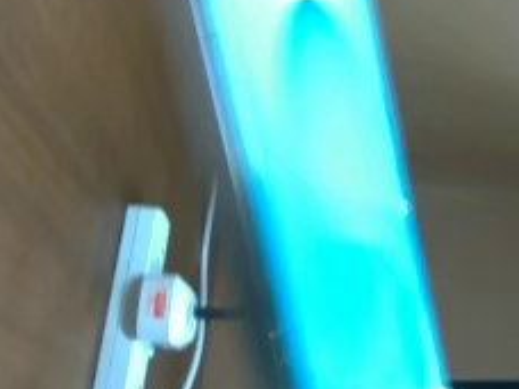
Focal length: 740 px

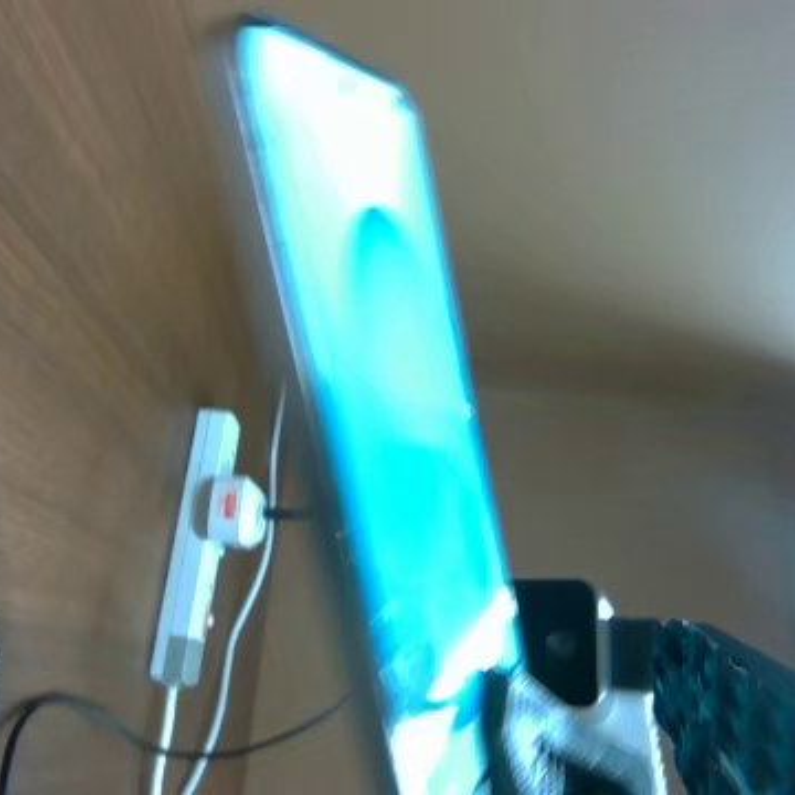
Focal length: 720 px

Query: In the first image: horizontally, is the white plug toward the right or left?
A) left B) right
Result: A)
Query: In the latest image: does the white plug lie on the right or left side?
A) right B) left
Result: B)
